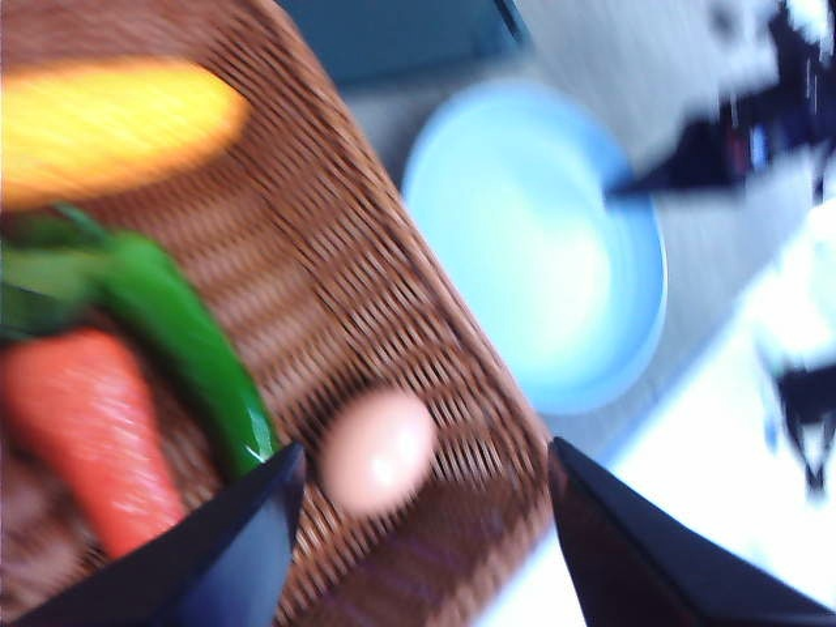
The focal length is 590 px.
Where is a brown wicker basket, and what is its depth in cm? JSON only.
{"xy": [354, 289], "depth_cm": 28.9}
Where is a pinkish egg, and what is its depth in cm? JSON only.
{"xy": [380, 451], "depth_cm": 25.0}
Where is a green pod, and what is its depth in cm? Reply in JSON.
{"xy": [184, 340], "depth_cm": 22.4}
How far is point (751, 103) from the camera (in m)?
0.385
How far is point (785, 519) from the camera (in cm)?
45.7
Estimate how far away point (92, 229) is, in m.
0.229
